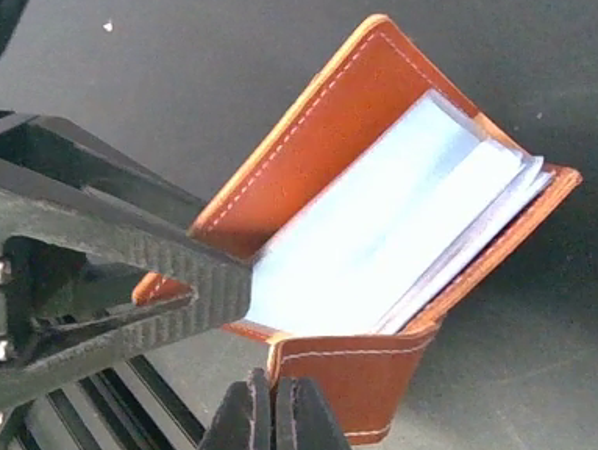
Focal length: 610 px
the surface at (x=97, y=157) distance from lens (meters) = 0.181
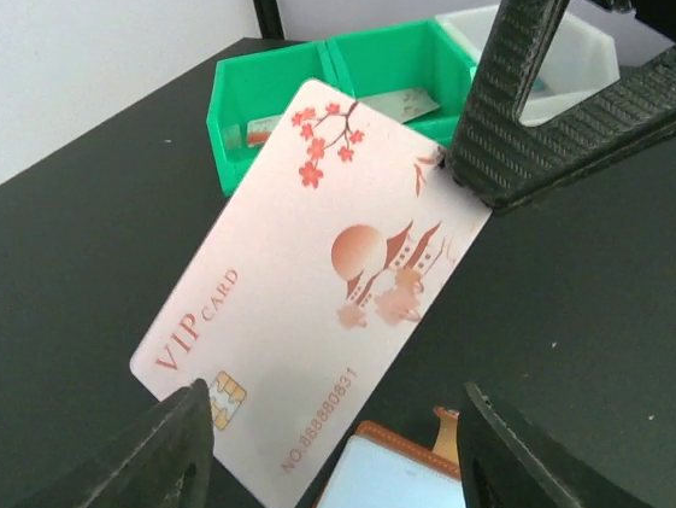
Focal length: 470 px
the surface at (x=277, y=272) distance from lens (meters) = 0.106
